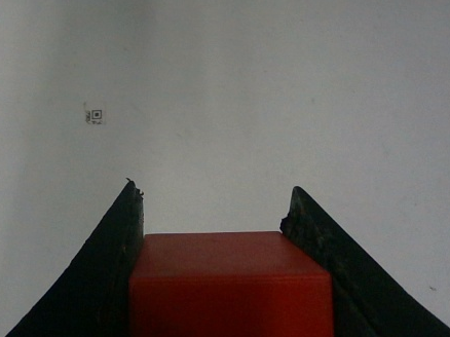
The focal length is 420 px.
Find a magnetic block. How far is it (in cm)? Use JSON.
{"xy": [247, 287], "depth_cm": 6.6}
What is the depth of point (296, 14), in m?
0.345
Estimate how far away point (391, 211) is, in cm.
28.1
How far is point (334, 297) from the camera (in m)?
0.075
